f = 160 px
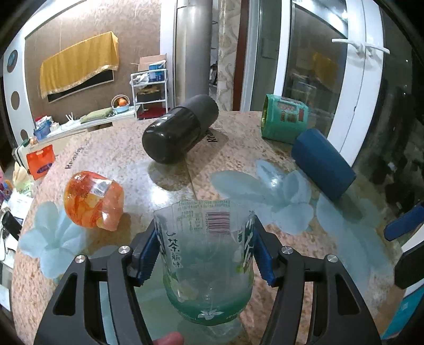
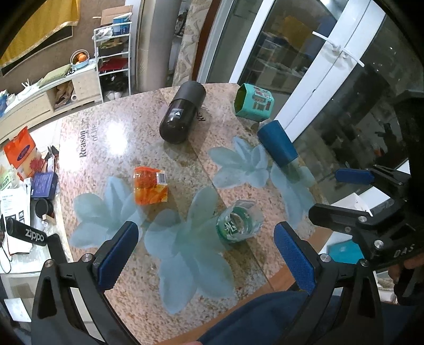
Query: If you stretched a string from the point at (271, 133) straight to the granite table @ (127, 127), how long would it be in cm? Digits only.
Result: 36.5
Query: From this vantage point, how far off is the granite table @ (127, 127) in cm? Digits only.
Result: 35.3
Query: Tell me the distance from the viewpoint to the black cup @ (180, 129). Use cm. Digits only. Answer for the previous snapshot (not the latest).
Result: 24.1
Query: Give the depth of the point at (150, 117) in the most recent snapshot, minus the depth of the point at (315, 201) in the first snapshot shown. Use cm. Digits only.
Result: 17.7
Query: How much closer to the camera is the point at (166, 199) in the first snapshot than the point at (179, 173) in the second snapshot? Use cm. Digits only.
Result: 12.8
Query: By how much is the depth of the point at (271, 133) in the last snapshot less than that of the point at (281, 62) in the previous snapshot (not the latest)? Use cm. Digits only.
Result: 36.2
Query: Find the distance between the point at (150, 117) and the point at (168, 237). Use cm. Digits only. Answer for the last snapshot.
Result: 29.9
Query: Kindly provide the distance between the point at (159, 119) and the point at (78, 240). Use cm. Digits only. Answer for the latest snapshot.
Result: 33.7
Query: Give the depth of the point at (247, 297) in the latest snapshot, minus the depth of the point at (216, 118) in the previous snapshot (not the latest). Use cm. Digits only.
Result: -9.7
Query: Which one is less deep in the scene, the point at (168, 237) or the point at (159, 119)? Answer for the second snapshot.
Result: point at (168, 237)
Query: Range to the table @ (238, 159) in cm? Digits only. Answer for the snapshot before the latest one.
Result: 28.1
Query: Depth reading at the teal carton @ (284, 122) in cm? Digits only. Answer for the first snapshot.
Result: 28.8
